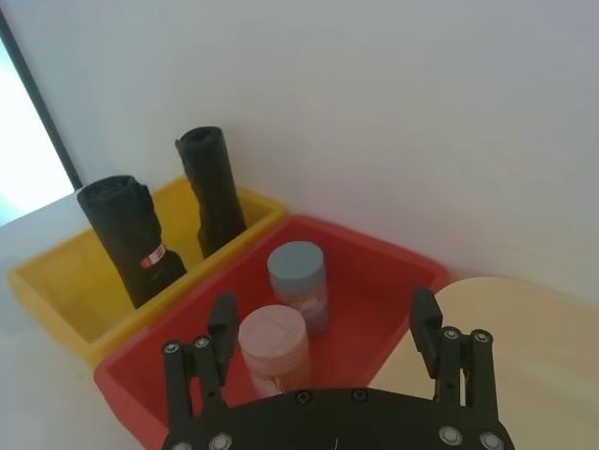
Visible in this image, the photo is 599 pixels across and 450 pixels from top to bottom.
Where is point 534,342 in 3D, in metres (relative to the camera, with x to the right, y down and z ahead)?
(0.183, 0.092, 0.313)

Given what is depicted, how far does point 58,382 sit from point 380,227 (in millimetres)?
336

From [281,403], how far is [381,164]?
10.37 inches

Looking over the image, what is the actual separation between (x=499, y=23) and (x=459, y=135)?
0.244 ft

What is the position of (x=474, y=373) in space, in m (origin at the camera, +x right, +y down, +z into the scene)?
(0.057, 0.048, 0.132)

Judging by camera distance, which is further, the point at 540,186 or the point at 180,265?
the point at 180,265

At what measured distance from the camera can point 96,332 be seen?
0.421 metres

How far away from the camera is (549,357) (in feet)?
1.018

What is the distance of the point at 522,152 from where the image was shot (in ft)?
0.859

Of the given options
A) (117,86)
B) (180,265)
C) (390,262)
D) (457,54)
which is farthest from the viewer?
(117,86)

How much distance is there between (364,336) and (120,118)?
48.3cm

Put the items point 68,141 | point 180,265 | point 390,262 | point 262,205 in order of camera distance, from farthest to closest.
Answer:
1. point 68,141
2. point 262,205
3. point 180,265
4. point 390,262

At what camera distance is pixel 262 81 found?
38.8cm

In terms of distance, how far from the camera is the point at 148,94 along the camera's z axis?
0.530 m

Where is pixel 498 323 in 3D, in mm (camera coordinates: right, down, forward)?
(159, 79, 324)

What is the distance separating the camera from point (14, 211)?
84.5cm

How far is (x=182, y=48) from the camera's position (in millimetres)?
440

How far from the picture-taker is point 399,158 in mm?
330

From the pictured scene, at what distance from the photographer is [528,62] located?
9.19 inches

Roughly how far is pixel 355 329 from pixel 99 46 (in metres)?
0.490

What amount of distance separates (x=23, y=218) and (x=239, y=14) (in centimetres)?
46.6

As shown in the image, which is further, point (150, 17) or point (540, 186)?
point (150, 17)

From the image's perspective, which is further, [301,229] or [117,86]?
[117,86]
